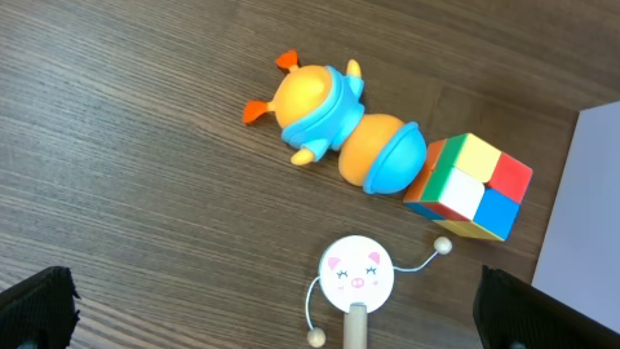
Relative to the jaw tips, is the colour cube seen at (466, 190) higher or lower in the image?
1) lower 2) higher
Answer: 2
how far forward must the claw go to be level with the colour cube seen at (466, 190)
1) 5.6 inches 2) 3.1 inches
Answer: 1
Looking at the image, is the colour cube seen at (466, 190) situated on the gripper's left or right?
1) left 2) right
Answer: 2
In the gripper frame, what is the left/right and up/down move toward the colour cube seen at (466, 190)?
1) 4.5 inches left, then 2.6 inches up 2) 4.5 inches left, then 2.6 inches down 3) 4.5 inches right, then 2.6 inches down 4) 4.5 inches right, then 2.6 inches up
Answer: 3
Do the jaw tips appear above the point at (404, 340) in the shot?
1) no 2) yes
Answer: 2
